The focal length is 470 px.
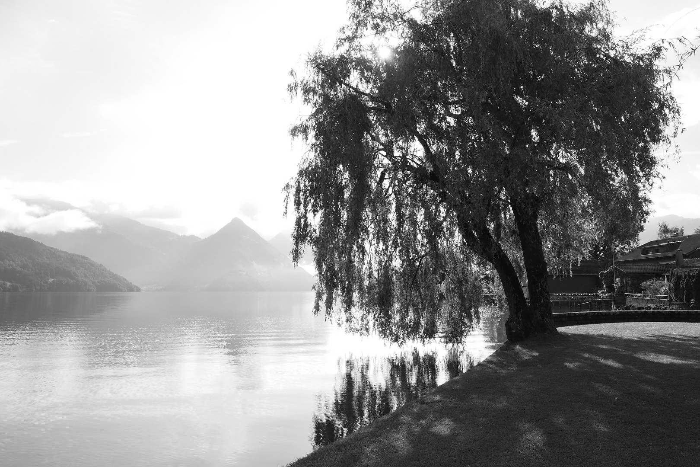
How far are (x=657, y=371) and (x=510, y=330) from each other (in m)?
7.33

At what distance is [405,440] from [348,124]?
11162 mm

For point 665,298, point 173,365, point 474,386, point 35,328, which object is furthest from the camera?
point 35,328

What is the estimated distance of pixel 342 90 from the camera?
57.9 feet

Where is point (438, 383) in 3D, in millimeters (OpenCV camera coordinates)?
(3300, 5608, 17562)

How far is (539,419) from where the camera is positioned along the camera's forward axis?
9008 millimetres

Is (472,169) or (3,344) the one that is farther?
(3,344)

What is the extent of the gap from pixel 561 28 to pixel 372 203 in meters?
8.61

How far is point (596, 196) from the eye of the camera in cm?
1458

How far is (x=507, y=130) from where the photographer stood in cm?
1508

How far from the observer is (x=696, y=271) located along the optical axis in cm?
2797

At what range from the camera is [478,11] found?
585 inches

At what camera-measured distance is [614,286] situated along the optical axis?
46.2m

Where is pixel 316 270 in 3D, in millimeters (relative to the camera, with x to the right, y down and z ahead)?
(-1362, 1520, 19125)

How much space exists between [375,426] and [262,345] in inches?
1076

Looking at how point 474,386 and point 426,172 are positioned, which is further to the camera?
point 426,172

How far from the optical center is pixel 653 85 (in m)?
15.0

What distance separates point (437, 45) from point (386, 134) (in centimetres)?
345

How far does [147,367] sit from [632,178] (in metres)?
25.0

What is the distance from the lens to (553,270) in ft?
72.9

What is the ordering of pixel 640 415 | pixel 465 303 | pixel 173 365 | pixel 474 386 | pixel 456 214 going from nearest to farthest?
pixel 640 415, pixel 474 386, pixel 456 214, pixel 465 303, pixel 173 365

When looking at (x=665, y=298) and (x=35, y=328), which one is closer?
(x=665, y=298)

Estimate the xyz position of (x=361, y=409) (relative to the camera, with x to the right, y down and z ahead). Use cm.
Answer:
(35, 553, 1480)
